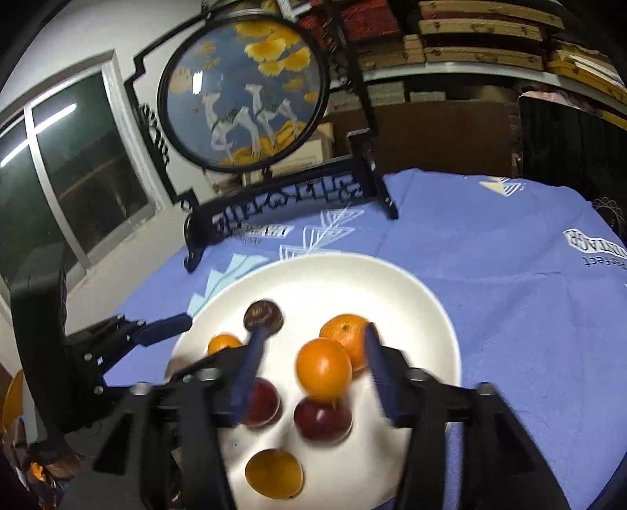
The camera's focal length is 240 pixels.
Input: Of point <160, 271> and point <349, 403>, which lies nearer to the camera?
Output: Point <349, 403>.
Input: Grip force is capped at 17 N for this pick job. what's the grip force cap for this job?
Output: 17 N
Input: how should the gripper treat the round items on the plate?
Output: Grip gently, they could bruise or roll.
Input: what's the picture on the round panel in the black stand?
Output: It shows pale deer-like animals with yellow shapes on a blue-grey background.
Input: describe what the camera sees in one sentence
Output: A gripper is over a white plate of small orange, dark red and yellowish round items on a blue cloth, with a black-framed round decorative panel, a window and shelves behind.
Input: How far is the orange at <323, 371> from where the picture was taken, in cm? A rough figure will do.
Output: 13 centimetres.
